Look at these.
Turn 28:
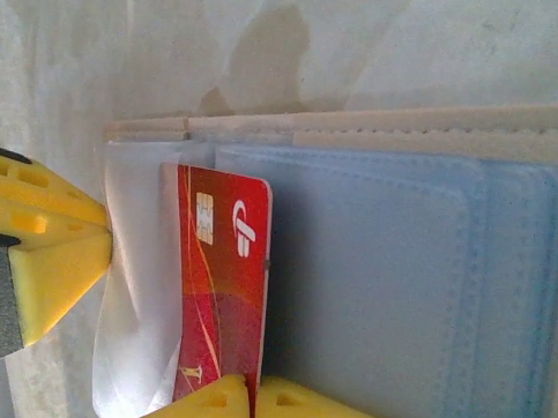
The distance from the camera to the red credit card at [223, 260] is 9 cm.
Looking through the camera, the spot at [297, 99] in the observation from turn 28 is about 9 cm away.
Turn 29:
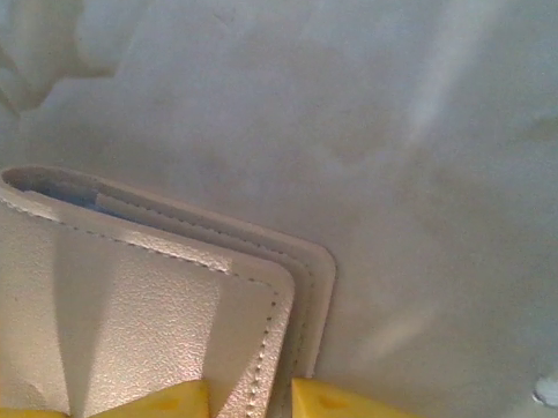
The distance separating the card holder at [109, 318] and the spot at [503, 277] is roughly 7 cm.
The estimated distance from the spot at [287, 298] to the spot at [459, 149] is 4 cm.
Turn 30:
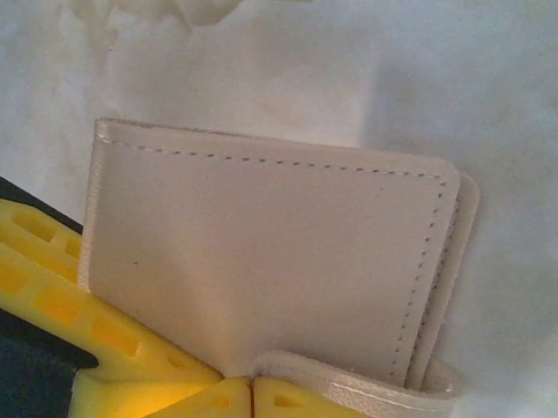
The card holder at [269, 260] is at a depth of 9 cm.
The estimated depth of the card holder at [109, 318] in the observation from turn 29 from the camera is 9 cm.
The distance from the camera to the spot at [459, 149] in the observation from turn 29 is 7 cm.
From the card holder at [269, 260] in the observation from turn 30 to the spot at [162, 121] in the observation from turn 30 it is 6 cm.
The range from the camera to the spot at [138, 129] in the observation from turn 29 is 10 cm.
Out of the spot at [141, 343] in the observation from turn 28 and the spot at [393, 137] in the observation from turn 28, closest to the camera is the spot at [393, 137] in the observation from turn 28.
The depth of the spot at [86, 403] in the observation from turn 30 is 7 cm.
